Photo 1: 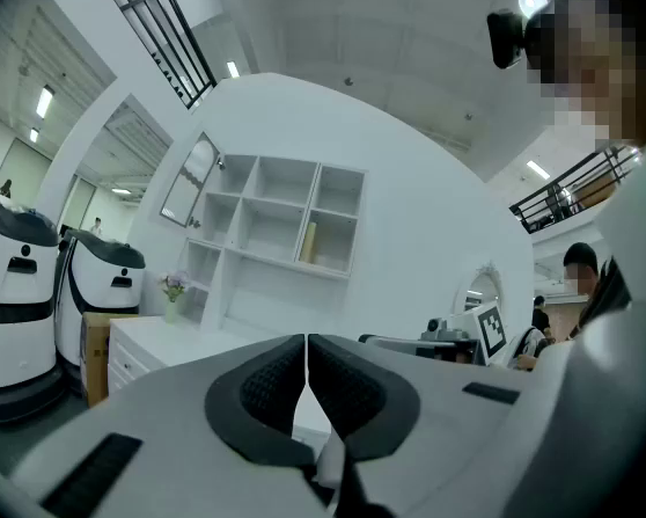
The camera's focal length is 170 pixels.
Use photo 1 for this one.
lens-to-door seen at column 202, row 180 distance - 88 cm
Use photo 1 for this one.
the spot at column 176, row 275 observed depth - 73 cm
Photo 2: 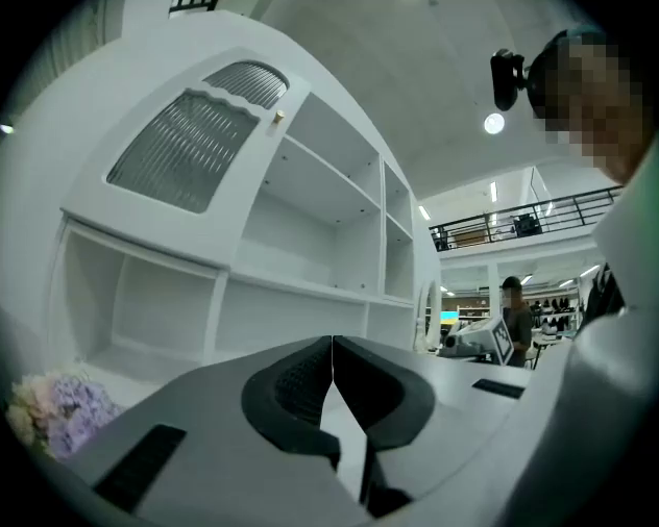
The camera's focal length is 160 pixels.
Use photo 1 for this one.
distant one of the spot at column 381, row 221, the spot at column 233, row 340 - the spot at column 381, row 221
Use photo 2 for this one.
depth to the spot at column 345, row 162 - 69 cm
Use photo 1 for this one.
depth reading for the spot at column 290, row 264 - 88 cm
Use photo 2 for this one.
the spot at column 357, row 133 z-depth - 54 cm
